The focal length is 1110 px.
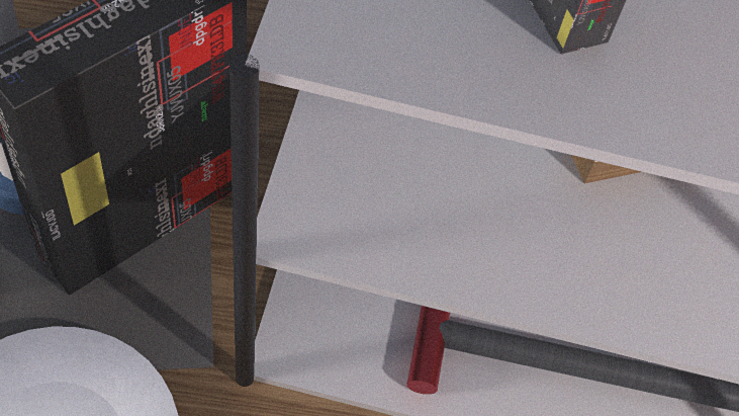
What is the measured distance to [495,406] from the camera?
969mm

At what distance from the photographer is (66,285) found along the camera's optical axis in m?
0.978

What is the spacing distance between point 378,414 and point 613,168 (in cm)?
30.2

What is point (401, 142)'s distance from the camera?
2.775 feet

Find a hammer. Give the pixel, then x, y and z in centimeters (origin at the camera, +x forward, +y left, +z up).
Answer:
[565,362], at (97.2, -17.1, -13.5)

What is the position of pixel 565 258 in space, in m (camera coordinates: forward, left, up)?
(0.806, -0.142, -0.037)

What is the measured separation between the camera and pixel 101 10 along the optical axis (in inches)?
31.73

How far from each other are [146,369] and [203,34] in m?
0.296

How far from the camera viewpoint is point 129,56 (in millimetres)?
799

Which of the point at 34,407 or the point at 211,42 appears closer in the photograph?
the point at 211,42

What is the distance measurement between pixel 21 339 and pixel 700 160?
23.93 inches

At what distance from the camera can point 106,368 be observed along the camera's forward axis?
949 mm

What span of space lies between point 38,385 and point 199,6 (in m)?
0.361

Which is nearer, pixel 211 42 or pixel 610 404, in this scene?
pixel 211 42

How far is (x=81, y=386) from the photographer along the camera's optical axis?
946mm

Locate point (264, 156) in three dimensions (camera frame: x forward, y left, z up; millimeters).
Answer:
(1094, 104, 51)

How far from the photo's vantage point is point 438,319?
978mm

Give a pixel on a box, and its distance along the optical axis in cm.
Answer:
[121,112], 84.4 cm
